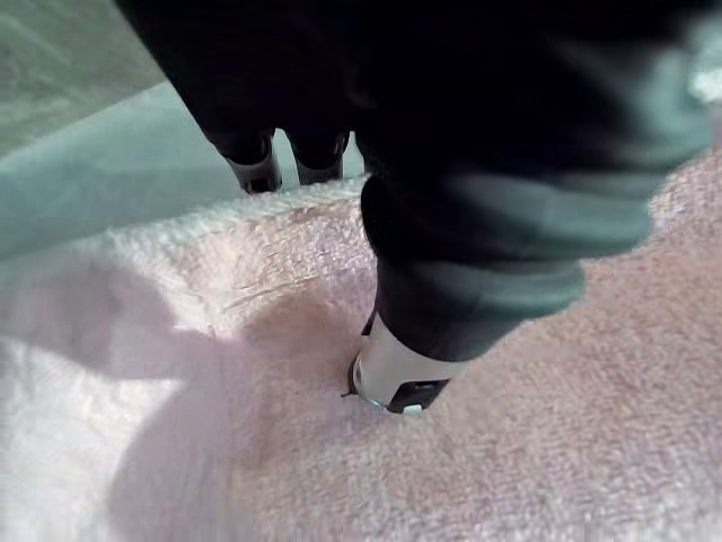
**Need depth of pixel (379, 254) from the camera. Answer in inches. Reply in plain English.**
I'd estimate 2.8 inches.

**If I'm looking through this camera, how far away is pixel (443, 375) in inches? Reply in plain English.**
Depth: 2.9 inches.

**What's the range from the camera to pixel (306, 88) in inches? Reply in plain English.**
Depth: 3.0 inches.

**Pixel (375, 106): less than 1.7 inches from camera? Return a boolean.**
False

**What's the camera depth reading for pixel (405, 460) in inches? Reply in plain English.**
I'd say 3.6 inches.

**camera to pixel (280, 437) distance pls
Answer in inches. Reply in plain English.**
It's about 4.3 inches away.

